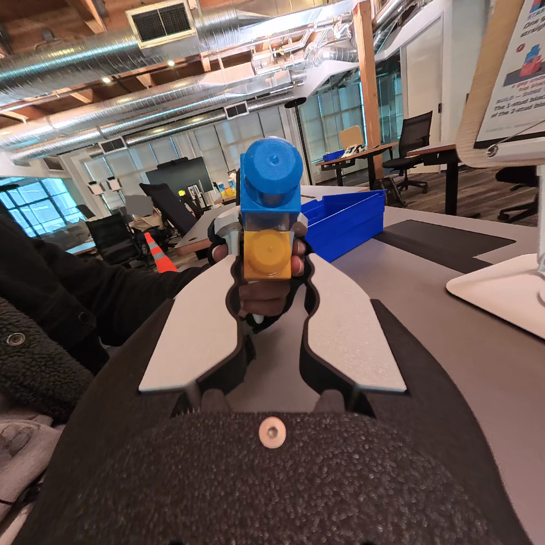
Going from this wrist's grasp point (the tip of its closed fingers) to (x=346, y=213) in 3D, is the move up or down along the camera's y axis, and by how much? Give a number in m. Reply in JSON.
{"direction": "up", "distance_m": 0.115}

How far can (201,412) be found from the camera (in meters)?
0.054

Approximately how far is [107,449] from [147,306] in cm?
35.3

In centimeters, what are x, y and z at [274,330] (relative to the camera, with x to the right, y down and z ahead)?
(0.2, 8.7, 34.5)

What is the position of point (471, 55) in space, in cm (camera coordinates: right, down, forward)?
(322.8, -351.8, 371.2)

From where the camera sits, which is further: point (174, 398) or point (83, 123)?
point (83, 123)

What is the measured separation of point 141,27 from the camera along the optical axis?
8.474 ft

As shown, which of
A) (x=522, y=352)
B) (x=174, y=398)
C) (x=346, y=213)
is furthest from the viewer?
(x=346, y=213)

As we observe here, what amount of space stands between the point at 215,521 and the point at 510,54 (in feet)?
1.447

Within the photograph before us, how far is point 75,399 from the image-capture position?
28.0 centimetres

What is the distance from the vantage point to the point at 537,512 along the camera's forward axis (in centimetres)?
13.1

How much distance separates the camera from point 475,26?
3568 mm

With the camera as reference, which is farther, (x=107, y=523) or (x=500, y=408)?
(x=500, y=408)

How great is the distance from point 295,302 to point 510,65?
0.385 metres

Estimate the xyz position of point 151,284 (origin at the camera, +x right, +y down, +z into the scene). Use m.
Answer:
(-0.200, 0.019, 0.377)

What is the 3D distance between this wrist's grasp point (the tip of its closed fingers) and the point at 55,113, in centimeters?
685.1

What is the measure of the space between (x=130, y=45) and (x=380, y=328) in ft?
13.497

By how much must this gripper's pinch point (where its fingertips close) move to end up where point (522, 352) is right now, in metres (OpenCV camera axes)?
(0.236, 0.084, 0.072)

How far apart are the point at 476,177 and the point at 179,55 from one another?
181.36 inches

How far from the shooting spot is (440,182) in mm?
3879

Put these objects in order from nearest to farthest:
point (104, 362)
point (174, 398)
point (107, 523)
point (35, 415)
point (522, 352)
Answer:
1. point (107, 523)
2. point (174, 398)
3. point (522, 352)
4. point (35, 415)
5. point (104, 362)

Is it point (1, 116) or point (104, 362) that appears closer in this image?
point (104, 362)

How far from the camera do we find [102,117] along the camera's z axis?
466.2 centimetres

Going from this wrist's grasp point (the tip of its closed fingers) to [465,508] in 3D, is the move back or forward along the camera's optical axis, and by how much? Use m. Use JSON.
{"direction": "back", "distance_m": 0.104}

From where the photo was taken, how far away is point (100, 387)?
6.2 centimetres

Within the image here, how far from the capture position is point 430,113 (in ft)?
10.777

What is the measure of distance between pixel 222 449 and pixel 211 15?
13.656 feet
